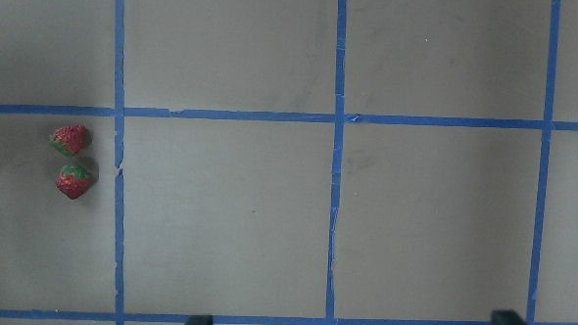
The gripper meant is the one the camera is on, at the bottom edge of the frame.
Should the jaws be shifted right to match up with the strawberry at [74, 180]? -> no
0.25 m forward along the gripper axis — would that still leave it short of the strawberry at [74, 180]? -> yes
